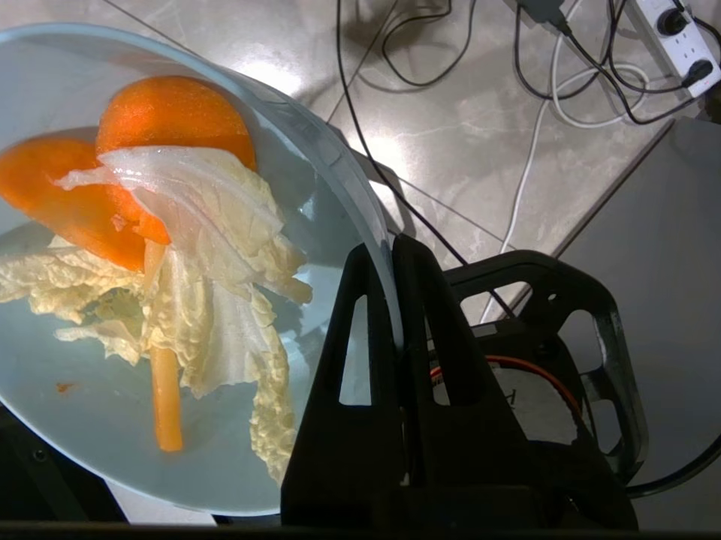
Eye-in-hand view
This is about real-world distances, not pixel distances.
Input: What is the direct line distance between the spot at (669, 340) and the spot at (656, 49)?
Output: Roughly 0.524 m
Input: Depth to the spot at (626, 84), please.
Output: Roughly 0.878 m
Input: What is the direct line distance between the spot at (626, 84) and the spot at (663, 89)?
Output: Roughly 0.070 m
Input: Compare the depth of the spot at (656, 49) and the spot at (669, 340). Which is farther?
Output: The spot at (656, 49)
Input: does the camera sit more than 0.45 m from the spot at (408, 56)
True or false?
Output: True
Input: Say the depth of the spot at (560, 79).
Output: Roughly 0.876 m
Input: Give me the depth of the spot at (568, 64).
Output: Roughly 0.864 m
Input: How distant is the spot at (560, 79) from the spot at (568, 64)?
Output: Roughly 0.027 m
